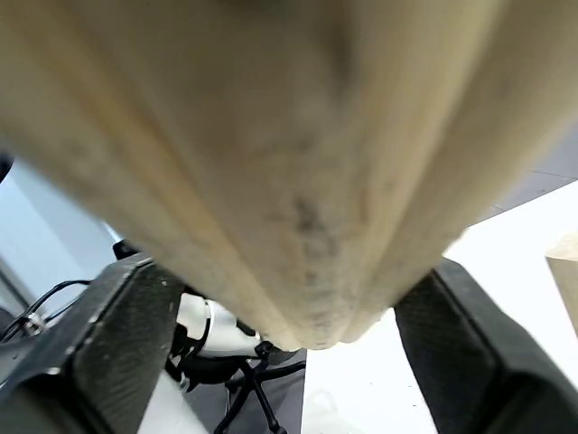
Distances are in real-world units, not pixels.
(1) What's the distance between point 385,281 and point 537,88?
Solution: roughly 0.049 m
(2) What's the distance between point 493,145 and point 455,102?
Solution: roughly 0.013 m
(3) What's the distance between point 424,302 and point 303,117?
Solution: roughly 0.049 m
